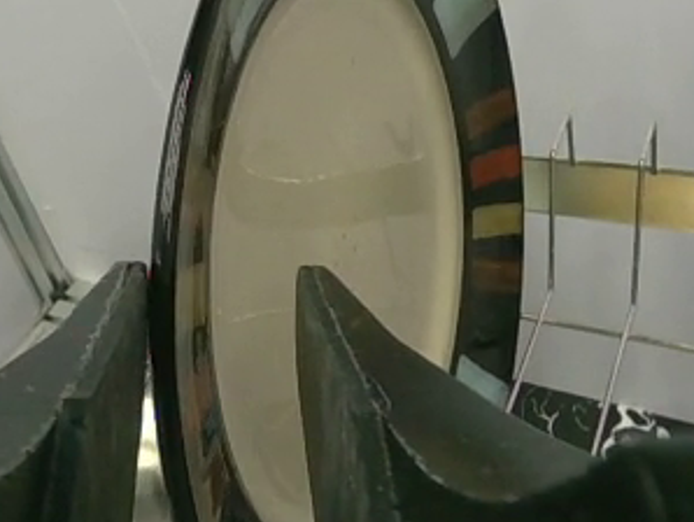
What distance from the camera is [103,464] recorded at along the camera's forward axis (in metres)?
0.10

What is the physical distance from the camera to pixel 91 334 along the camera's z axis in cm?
10.8

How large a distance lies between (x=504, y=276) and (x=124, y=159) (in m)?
0.52

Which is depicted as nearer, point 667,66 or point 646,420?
point 667,66

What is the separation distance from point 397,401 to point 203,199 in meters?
0.06

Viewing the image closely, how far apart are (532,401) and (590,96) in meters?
0.28

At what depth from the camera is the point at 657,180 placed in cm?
33.9

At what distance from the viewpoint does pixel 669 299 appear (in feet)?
2.06

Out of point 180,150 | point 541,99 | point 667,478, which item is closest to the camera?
point 667,478

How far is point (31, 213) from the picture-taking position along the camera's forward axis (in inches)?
34.81

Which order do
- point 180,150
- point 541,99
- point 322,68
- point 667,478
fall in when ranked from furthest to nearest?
1. point 541,99
2. point 322,68
3. point 180,150
4. point 667,478

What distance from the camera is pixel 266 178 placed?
181 mm

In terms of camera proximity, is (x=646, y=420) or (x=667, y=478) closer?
(x=667, y=478)

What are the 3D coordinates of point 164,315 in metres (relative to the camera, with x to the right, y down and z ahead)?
(-0.028, 0.008, 0.138)

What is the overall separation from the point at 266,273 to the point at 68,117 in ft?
2.06

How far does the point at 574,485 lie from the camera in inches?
1.69

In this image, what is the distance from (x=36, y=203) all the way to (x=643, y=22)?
0.61 metres

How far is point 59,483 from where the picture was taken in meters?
0.07

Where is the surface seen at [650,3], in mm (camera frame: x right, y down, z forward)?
(157, -135, 485)

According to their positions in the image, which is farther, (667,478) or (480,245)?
(480,245)

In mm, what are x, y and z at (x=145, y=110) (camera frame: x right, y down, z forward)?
(-161, -120, 710)

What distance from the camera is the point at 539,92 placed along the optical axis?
1.805 feet
